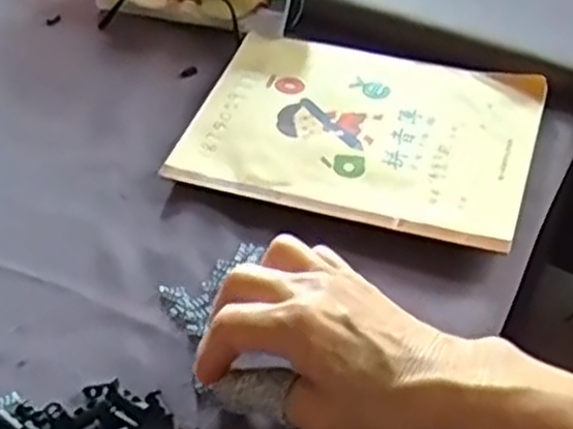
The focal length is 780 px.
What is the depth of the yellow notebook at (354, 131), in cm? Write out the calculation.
Endpoints: (207, 96), (531, 168)
True size: about 20.6 cm
Apparent size = sqrt((531 - 207)^2 + (168 - 96)^2) = 332 px
Depth = focal length * true size / apparent size = 780 * 20.6 / 332 = 48.4 cm
